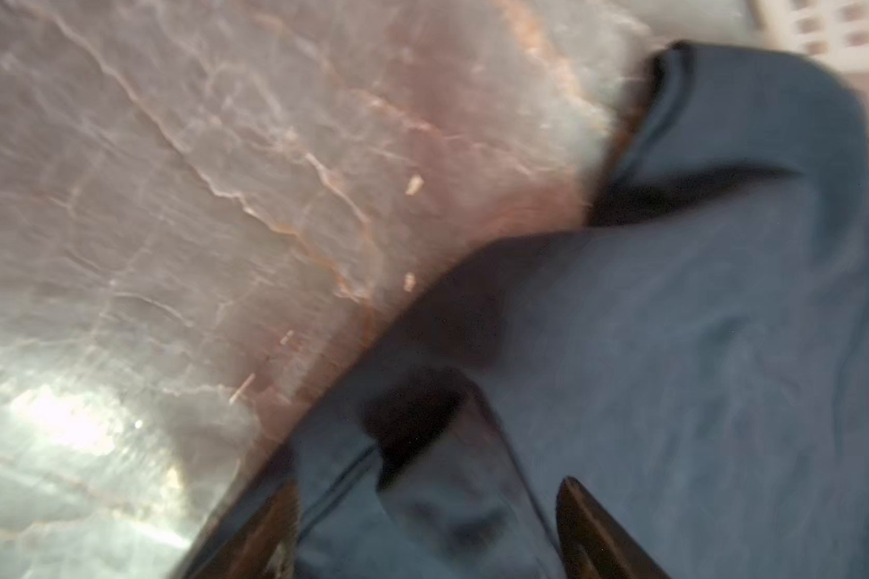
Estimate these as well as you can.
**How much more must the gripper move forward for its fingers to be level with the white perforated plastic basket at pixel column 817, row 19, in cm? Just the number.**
11

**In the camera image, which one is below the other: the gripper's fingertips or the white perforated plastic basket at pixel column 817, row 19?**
the gripper's fingertips

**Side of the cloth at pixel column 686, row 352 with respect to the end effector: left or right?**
right

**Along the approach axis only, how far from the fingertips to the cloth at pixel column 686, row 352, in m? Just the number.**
0.08

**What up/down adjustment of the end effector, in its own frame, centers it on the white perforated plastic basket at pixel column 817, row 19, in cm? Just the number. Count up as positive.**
12

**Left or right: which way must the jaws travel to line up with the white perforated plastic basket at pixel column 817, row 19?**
right

